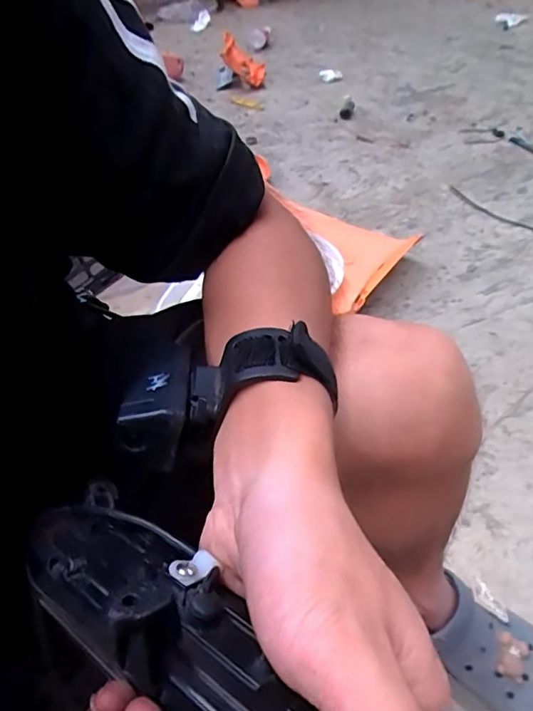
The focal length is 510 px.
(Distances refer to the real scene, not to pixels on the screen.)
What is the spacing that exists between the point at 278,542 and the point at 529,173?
134.5 cm

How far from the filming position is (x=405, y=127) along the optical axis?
4.613 ft

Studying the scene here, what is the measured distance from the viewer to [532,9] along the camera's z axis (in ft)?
5.76

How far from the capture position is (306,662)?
12.8 cm

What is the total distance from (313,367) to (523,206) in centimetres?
115.4

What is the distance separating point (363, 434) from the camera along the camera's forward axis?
28.6 centimetres

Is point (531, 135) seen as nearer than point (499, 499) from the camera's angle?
No

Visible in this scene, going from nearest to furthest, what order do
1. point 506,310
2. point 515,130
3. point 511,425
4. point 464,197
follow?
1. point 511,425
2. point 506,310
3. point 464,197
4. point 515,130

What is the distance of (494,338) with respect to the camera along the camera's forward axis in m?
0.92

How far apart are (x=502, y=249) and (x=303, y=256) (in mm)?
920

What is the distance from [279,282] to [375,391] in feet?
0.26

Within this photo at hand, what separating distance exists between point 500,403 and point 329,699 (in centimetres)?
78.6

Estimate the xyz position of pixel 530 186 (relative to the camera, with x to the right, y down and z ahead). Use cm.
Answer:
(62.2, -39.8, 119.1)

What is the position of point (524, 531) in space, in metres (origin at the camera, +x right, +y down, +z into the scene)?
(0.348, 0.238, 0.681)

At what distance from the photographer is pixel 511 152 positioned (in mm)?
1288

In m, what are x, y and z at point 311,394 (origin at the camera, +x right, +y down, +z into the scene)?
(0.019, 0.017, 0.216)

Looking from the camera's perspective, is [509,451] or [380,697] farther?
[509,451]

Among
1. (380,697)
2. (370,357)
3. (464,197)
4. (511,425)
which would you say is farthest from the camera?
(464,197)

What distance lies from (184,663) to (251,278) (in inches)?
7.58

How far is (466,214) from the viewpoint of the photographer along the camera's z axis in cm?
115.4

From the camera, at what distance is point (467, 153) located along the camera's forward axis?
130.5 cm

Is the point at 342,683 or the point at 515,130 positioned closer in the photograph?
the point at 342,683

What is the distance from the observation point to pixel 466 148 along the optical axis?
4.285 ft
